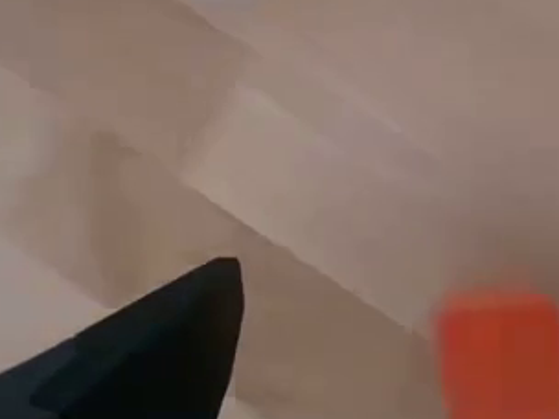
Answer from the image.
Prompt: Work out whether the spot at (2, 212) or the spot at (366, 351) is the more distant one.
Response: the spot at (2, 212)

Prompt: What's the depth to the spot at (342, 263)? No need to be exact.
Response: approx. 7 in

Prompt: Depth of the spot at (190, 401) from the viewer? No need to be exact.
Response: approx. 4 in

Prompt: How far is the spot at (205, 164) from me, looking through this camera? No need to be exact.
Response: approx. 7 in

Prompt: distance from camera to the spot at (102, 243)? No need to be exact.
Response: approx. 8 in

